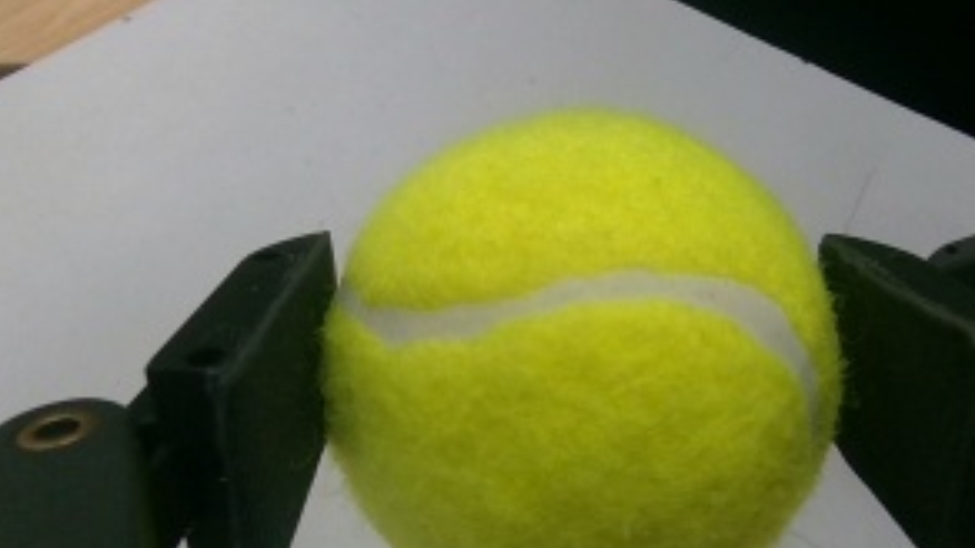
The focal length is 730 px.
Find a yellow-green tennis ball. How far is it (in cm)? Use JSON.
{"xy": [582, 372], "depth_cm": 7.9}
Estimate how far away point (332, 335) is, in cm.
9.7
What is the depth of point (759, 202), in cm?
9.1
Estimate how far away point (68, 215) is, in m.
0.24
